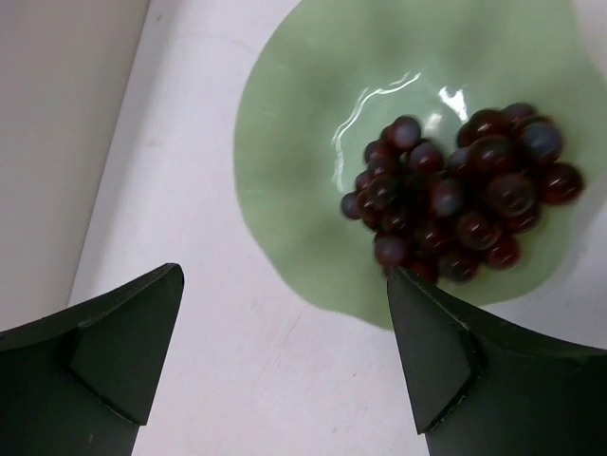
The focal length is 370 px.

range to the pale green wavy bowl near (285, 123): 28.3 centimeters.
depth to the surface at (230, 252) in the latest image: 36.5 centimeters.
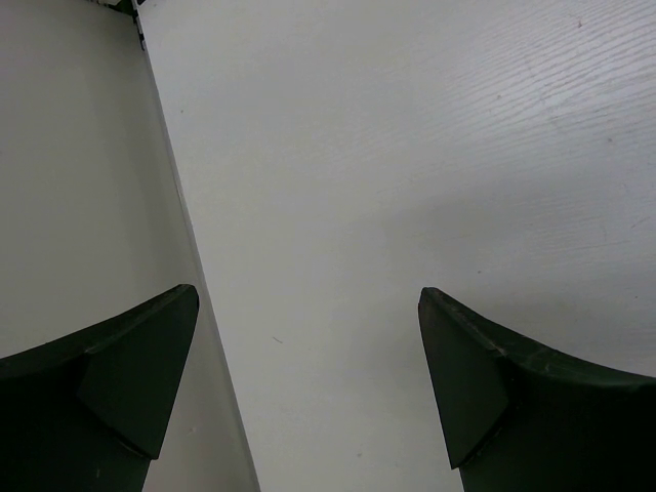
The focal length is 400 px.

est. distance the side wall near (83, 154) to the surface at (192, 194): 12.9 centimeters.
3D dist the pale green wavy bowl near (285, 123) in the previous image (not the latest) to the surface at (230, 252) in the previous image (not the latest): 14.2 centimeters.
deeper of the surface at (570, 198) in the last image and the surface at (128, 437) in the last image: The surface at (570, 198) in the last image.
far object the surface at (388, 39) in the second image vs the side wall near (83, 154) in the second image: The side wall near (83, 154) in the second image.
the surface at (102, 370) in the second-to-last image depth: 9.2 centimeters.
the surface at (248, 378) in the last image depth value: 45.8 centimeters.
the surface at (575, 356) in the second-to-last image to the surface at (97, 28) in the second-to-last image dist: 46.8 centimeters.
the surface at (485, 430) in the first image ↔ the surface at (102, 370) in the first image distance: 8.8 centimeters.
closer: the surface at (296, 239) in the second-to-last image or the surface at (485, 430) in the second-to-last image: The surface at (485, 430) in the second-to-last image.
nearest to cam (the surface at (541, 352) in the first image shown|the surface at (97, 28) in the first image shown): The surface at (541, 352) in the first image shown.
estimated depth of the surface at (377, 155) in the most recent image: 33.0 centimeters.
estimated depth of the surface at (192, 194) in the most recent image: 45.8 centimeters.
